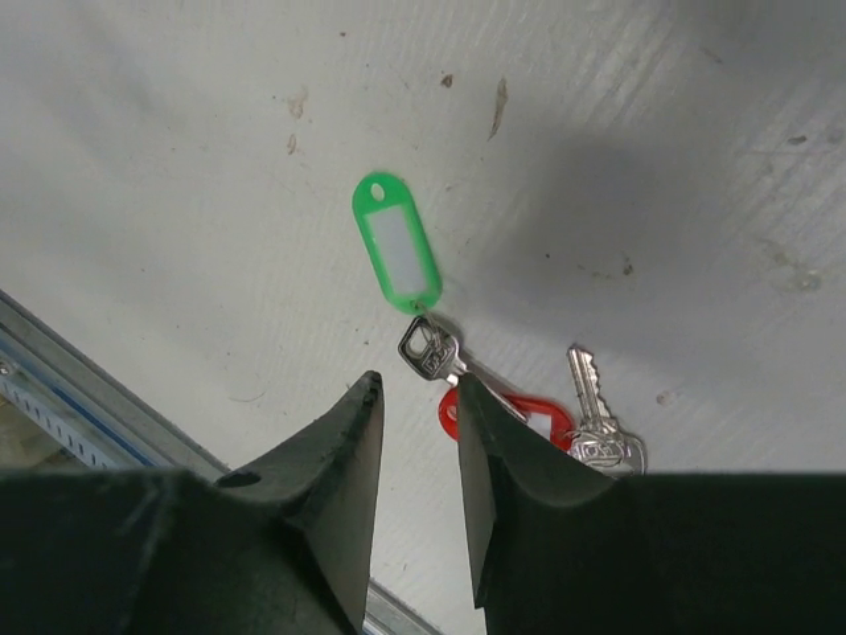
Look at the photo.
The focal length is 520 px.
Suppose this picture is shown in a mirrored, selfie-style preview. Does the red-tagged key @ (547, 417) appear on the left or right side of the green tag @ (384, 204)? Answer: Left.
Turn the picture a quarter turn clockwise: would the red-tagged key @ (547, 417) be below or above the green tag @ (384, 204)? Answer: Below.
